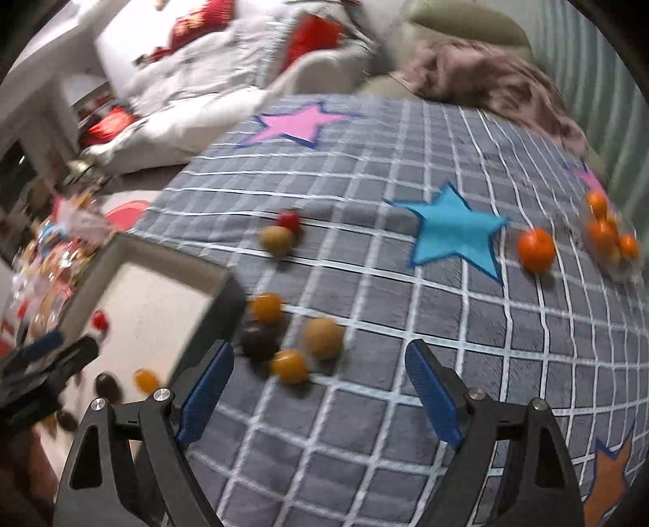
Tell me the distance between the camera and the surface at [515, 217].
(A) 280 mm (B) 197 mm
(B)
For the log: distance between the surface at [526, 274] and the surface at [356, 283]?
(A) 236 mm (B) 156 mm (C) 104 mm (D) 69 mm
(B)
Depth reading at the surface at [356, 283]?
(A) 125 mm (B) 185 mm
(B)
Which sits closer to the camera, the surface at [526, 274] or the surface at [408, 81], in this frame?
(A) the surface at [526, 274] (B) the surface at [408, 81]
(A)
How far is the surface at [146, 324] from the surface at [334, 249]?
(A) 106 mm (B) 185 mm (C) 324 mm
(B)
